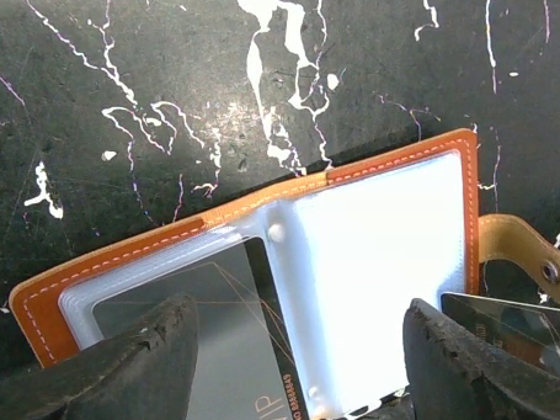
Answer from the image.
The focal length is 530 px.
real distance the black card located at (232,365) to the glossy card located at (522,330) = 10.2 cm
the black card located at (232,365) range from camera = 17.5 cm
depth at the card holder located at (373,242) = 17.9 cm
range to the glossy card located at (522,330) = 18.1 cm
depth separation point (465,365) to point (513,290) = 14.7 cm
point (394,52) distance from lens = 17.8 cm
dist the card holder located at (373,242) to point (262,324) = 4.6 cm
